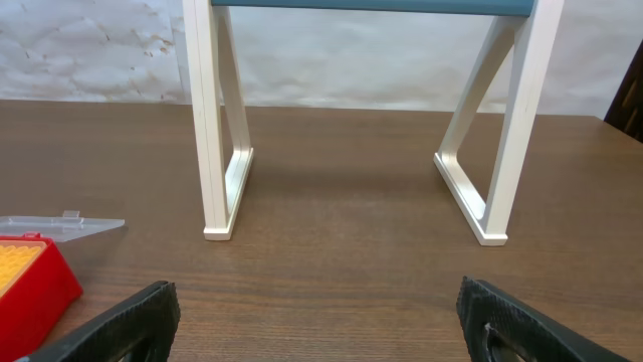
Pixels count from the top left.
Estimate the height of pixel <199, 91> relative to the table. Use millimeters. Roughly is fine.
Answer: 144 mm
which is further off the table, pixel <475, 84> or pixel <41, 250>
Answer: pixel <475, 84>
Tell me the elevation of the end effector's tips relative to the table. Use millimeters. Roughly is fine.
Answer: 169 mm
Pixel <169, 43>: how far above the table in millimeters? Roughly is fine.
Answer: 106 mm
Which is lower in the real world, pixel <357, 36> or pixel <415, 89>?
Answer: pixel <415, 89>
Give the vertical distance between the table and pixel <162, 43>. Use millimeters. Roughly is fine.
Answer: 106 mm
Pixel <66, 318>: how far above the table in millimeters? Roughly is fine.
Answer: 0 mm
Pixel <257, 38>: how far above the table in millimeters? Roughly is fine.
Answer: 117 mm
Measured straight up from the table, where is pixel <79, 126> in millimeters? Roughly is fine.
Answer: 0 mm
